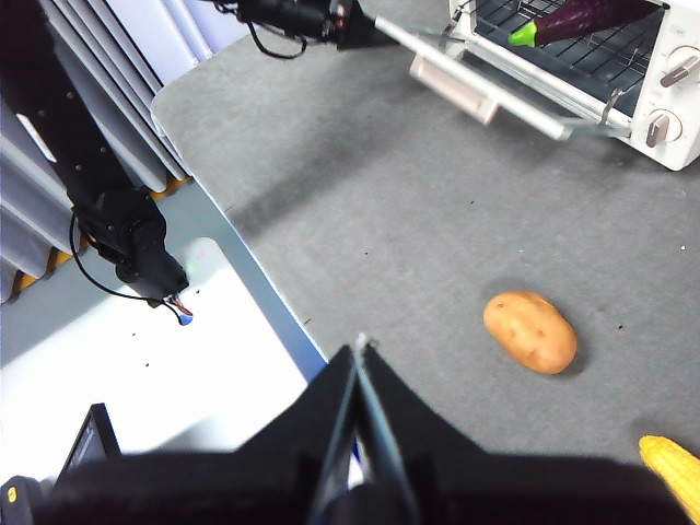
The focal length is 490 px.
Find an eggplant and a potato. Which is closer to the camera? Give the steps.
Eggplant: at (576, 19), depth ≈ 53.1 cm
Potato: at (523, 322), depth ≈ 45.9 cm
Depths: 45.9 < 53.1
Closer to the camera: potato
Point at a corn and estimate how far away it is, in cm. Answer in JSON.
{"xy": [664, 456], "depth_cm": 40.0}
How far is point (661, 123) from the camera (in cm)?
49.6
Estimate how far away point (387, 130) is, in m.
0.695
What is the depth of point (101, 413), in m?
0.440
